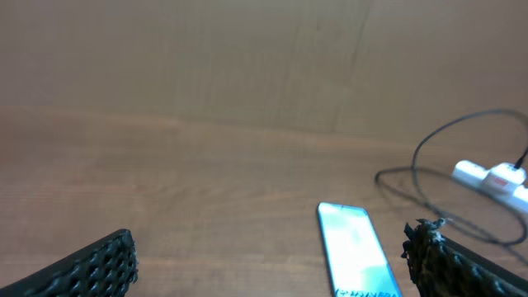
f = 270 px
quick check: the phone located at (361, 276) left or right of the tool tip right
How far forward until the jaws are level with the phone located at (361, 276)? 0.135 m
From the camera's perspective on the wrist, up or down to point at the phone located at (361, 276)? down
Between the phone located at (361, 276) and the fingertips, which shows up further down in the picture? the phone located at (361, 276)
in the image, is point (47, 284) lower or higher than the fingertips lower
